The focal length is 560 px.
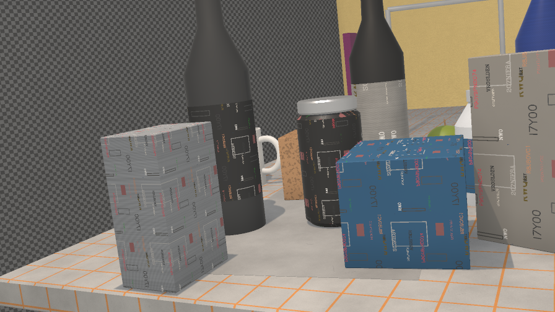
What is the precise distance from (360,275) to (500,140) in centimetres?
17.5

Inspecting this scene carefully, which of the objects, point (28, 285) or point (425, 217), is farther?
point (28, 285)

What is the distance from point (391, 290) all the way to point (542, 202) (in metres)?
0.159

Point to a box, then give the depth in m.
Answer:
(404,203), 0.469 m

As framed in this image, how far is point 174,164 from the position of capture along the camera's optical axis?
1.582 feet

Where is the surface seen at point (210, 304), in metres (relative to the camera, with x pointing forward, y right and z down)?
(0.452, -0.054, 0.121)

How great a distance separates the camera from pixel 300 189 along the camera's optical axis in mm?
770

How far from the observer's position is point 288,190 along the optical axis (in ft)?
2.541

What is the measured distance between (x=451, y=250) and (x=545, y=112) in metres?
0.139

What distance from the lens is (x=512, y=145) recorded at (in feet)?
1.609

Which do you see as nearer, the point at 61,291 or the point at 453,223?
the point at 453,223

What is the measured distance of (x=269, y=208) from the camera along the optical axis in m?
0.740

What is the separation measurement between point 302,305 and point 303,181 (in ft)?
0.740

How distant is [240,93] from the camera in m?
0.623

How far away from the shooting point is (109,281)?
0.526m

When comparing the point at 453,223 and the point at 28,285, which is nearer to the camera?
the point at 453,223

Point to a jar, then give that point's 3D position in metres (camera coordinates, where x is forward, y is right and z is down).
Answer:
[321, 150], at (0.607, 0.048, -0.006)

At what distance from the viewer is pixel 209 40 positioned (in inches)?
24.33

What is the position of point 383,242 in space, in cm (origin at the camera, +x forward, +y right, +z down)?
(48.1, 9.2, 7.5)
